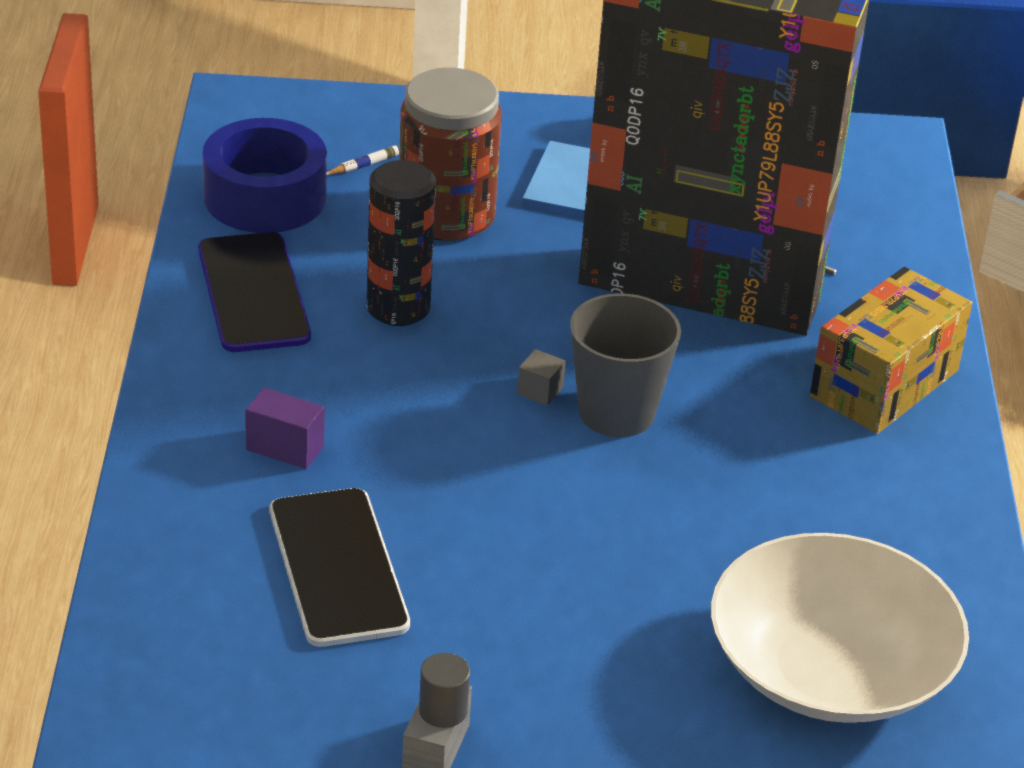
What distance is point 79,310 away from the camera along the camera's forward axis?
11.145ft

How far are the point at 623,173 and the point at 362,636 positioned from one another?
19.00 inches

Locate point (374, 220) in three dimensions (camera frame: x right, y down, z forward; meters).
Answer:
(-0.110, -0.131, 2.055)

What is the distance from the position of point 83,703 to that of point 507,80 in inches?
88.70

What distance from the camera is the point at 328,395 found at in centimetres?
203.9

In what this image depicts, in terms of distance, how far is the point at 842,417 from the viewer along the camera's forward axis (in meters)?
2.053

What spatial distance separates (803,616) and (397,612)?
295mm

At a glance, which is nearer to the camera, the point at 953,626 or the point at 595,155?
the point at 953,626

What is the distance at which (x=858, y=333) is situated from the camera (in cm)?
202.1

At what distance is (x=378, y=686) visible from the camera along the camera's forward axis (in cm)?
179.4

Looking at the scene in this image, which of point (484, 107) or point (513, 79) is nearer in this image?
point (484, 107)

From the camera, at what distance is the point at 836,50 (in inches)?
77.29

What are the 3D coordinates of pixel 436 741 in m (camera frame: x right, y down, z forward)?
(-0.050, 0.237, 1.705)

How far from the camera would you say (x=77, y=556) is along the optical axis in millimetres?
3030

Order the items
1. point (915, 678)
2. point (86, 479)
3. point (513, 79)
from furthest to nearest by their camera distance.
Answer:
1. point (513, 79)
2. point (86, 479)
3. point (915, 678)

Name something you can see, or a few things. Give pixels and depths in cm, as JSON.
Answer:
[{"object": "block", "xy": [285, 428], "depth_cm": 195.1}, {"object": "cylinder", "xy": [444, 690], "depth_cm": 169.1}]

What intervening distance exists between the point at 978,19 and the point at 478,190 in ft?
5.255

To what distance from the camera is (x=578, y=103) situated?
2.391 metres
